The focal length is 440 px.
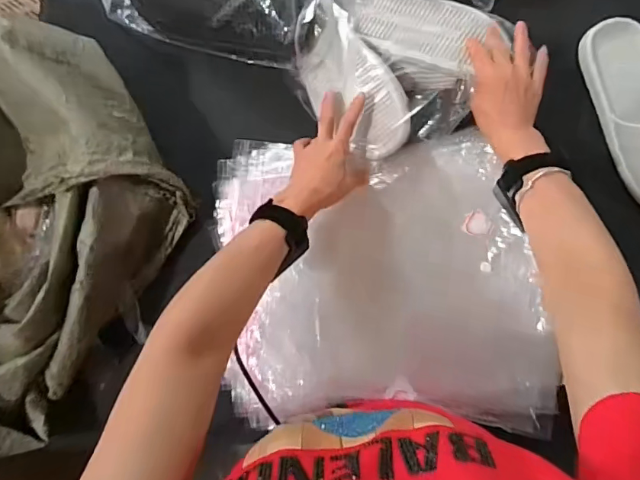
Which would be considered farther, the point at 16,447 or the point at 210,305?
the point at 16,447

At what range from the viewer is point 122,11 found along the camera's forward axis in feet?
2.235

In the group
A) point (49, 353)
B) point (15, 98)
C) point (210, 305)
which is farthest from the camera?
point (49, 353)

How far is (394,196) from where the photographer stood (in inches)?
22.44

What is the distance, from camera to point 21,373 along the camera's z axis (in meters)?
0.585

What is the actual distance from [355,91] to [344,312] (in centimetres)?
28.1

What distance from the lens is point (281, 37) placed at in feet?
1.778

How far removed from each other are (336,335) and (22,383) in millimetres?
395

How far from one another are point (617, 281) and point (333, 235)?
32.4cm

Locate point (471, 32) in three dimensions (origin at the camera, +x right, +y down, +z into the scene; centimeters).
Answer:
(18.5, -25.4, 51.6)

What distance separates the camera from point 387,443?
11.14 inches

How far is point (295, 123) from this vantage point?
0.697m

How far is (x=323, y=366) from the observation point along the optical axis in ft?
1.858

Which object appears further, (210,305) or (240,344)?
(240,344)

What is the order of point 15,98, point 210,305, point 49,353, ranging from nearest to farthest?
point 210,305 < point 15,98 < point 49,353

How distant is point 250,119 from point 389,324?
38.1cm

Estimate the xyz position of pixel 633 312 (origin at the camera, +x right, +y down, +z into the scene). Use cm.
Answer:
(23.3, 5.4, 31.5)

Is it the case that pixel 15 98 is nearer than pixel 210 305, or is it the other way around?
pixel 210 305

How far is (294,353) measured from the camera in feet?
1.853

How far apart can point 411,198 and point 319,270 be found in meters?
0.152

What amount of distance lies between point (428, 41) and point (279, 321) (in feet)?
1.307

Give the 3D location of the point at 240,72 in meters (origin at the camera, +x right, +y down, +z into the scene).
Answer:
(-0.119, -0.254, 0.670)

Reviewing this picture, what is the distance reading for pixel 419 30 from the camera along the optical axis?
53.5cm
